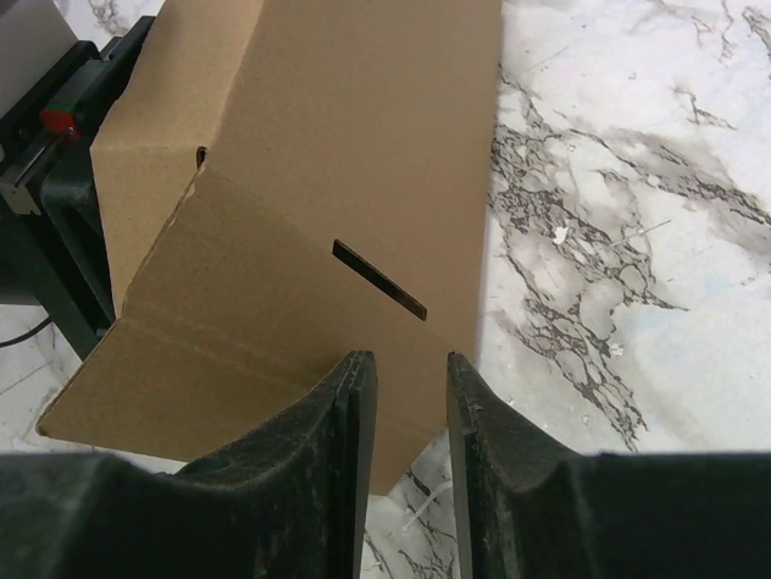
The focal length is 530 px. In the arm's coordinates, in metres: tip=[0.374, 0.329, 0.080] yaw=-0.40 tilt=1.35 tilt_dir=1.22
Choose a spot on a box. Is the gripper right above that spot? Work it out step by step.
Box: pixel (289, 152)
Spot straight below the gripper: (439, 405)
Offset right in the image ≈ -0.018 m
Offset up in the image ≈ 0.037 m
Image right, in the arm's axes = (cos(yaw), sin(yaw)) = (cos(-0.40), sin(-0.40)) = (0.921, -0.389)
Image up, in the arm's axes = (-sin(yaw), cos(yaw)) = (0.389, 0.921)
Move = offset right * image right + offset up * image up = -0.018 * (0.921, -0.389) + 0.037 * (0.389, 0.921) = (-0.002, 0.041) m
Goal = tip + move = (0.374, 0.329) + (-0.002, 0.041) = (0.372, 0.370) m
Distance to move = sqrt((-0.002)^2 + 0.041^2) = 0.041 m
Lined up (within 0.02 m)? 0.041 >= 0.02, so no
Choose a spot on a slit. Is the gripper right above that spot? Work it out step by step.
Slit: pixel (343, 253)
Spot straight below the gripper: (439, 405)
Offset right in the image ≈ -0.013 m
Offset up in the image ≈ 0.025 m
Image right, in the arm's axes = (cos(yaw), sin(yaw)) = (cos(-0.40), sin(-0.40)) = (0.921, -0.389)
Image up, in the arm's axes = (-sin(yaw), cos(yaw)) = (0.389, 0.921)
Move = offset right * image right + offset up * image up = -0.013 * (0.921, -0.389) + 0.025 * (0.389, 0.921) = (-0.002, 0.028) m
Goal = tip + move = (0.374, 0.329) + (-0.002, 0.028) = (0.372, 0.357) m
Distance to move = sqrt((-0.002)^2 + 0.028^2) = 0.028 m
Lined up (within 0.02 m)? 0.028 >= 0.02, so no
